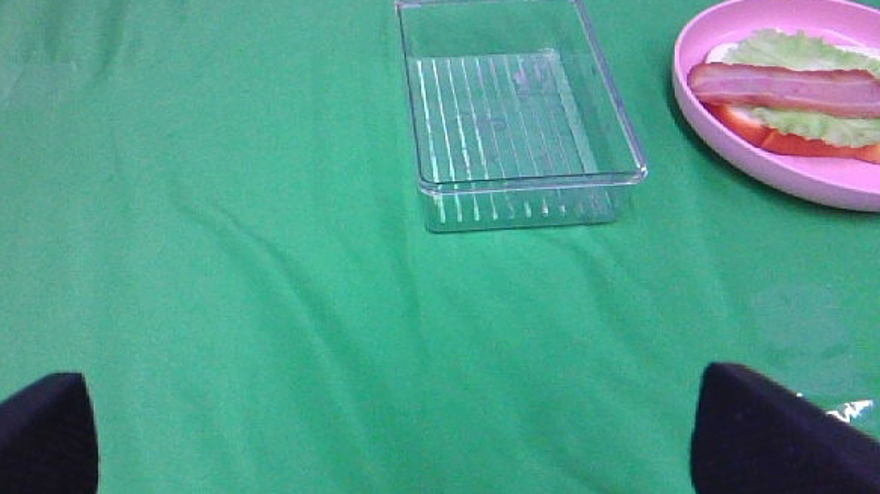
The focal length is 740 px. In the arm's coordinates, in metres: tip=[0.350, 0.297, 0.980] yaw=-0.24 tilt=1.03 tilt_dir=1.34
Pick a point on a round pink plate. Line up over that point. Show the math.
Round pink plate: pixel (835, 182)
Spot straight below the gripper: below the picture
Offset right in the picture ~ 0.269 m
Offset up in the picture ~ 0.248 m
Picture right, in the arm's axes = (cos(yaw), sin(yaw)) = (cos(-0.24), sin(-0.24)) = (0.971, -0.238)
Picture up, in the arm's axes = (-sin(yaw), cos(yaw)) = (0.238, 0.971)
Move = offset right * picture right + offset up * picture up = 0.269 * (0.971, -0.238) + 0.248 * (0.238, 0.971) = (0.320, 0.177) m
New position = tip + move = (0.350, 0.297) + (0.320, 0.177) = (0.670, 0.474) m
Distance to move = sqrt(0.320**2 + 0.177**2) = 0.366 m
Already lined up (within 0.02 m)? 0.366 >= 0.02, so no
